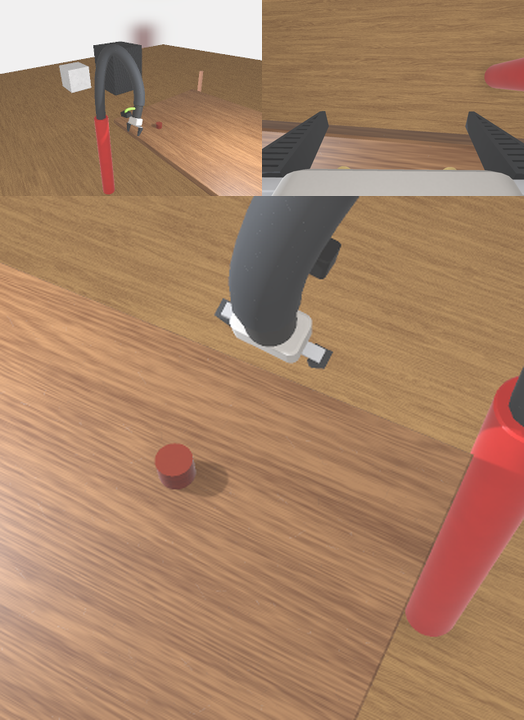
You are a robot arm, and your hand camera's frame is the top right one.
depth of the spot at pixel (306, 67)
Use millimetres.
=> 814 millimetres
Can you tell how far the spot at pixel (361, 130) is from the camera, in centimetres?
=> 15.8 centimetres
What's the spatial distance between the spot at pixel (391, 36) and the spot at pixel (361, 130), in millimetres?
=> 637 millimetres
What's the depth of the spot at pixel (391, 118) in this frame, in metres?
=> 0.762 metres
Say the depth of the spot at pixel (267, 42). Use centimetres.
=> 83.8 centimetres
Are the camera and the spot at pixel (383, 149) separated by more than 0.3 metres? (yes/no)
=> no
